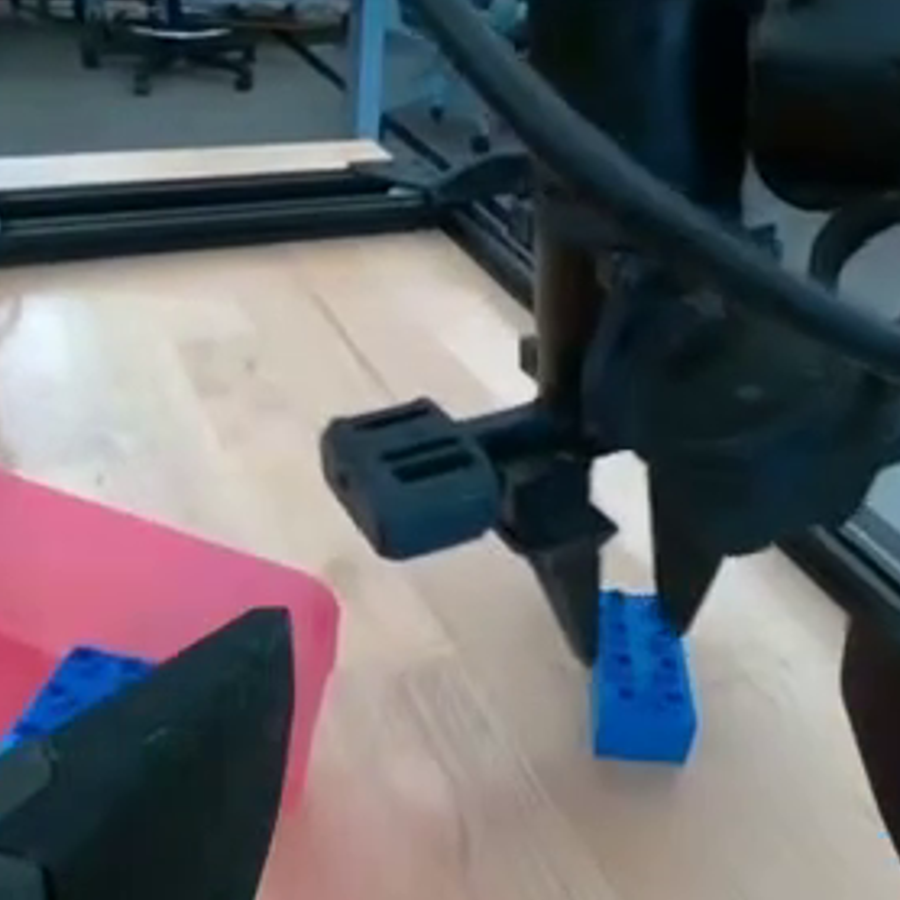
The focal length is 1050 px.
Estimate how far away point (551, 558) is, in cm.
29.8
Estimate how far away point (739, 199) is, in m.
0.26
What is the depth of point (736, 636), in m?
0.41
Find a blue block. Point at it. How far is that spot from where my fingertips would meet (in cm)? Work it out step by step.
Where the fingertips would meet: at (570, 648), depth ≈ 10.9 cm
Blue block: at (645, 720), depth ≈ 34.2 cm
Forward = object depth - fingertip depth = 34.2 - 10.9 = 23.3 cm
Right of the fingertips ≈ 4.7 cm
Down from the fingertips ≈ 6.3 cm
Total distance = √(forward² + right² + down²) = √(23.3² + 4.7² + 6.3²) = 24.6 cm
